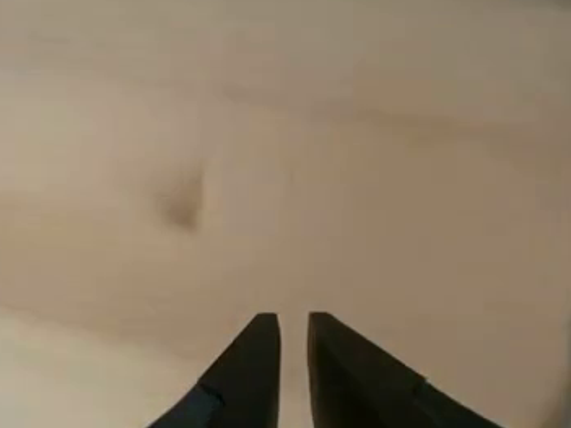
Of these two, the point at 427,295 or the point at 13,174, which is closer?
the point at 427,295

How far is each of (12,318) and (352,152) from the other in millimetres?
139

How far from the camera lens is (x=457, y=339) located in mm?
160

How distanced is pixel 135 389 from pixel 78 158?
84mm

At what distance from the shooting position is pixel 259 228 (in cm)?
16.7

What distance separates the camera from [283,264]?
16.8 cm

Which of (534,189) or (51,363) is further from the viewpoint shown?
(51,363)

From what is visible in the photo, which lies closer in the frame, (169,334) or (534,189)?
(534,189)

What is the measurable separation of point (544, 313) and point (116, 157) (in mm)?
140

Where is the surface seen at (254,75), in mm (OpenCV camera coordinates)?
(-10, -41, 161)

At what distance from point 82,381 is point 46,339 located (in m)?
0.021

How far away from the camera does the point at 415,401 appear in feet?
0.222

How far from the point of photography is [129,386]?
0.607 ft

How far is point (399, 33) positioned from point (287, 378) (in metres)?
0.111

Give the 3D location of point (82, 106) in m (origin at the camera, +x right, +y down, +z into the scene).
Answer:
(-0.068, -0.036, 0.173)

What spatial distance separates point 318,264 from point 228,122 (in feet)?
0.171

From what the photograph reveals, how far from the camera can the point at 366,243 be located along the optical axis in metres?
0.162

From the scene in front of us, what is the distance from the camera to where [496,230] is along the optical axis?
0.506 ft

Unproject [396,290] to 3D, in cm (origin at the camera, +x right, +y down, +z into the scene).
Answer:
(3.3, 2.3, 16.2)

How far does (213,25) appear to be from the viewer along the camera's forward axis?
6.35 inches

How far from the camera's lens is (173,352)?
0.180 m
